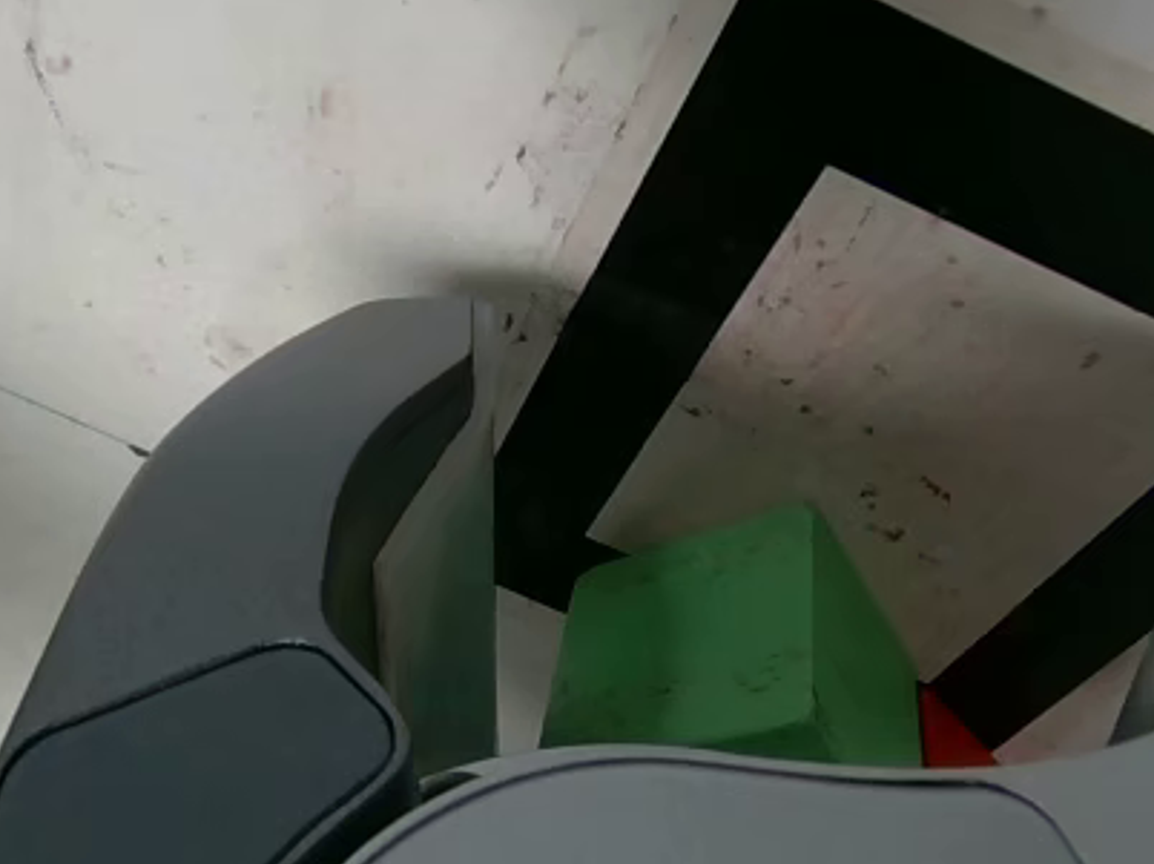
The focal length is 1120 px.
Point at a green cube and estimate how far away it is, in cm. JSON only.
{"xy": [733, 635], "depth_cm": 15.1}
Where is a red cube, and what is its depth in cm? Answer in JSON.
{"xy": [951, 730], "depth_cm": 18.2}
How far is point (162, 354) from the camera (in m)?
0.173
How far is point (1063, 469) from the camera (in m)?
0.150
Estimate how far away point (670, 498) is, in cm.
16.9
